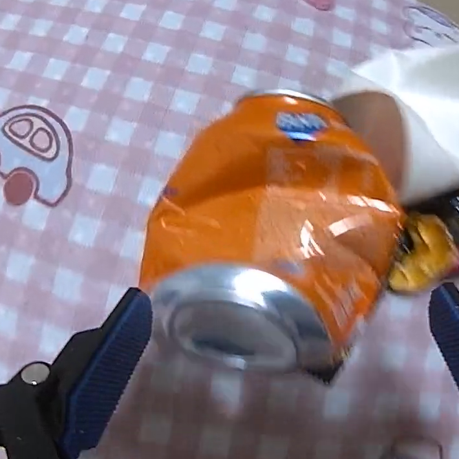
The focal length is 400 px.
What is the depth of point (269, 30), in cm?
21.4
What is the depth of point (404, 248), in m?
0.168
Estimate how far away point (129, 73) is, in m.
0.182
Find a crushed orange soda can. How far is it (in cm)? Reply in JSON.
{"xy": [272, 237], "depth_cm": 13.2}
